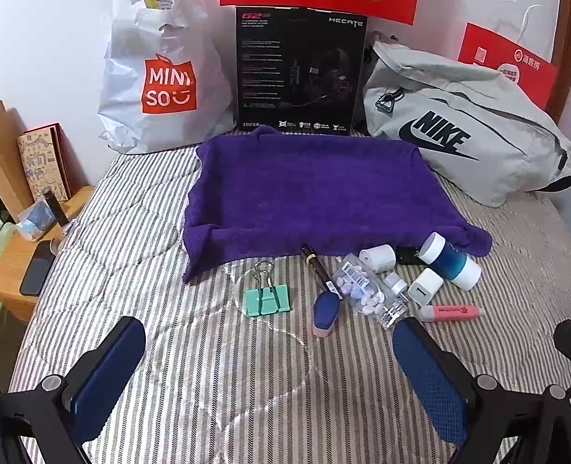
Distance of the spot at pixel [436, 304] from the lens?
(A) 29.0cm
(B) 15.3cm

(A)

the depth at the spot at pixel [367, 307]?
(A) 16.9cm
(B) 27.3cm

(B)

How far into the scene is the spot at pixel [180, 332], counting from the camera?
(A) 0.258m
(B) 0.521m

(A)

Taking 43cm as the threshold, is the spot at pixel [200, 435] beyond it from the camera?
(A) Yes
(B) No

(B)

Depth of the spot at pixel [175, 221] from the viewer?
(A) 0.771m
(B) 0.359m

(B)

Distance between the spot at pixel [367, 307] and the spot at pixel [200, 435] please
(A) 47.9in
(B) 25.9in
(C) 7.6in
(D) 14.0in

(C)

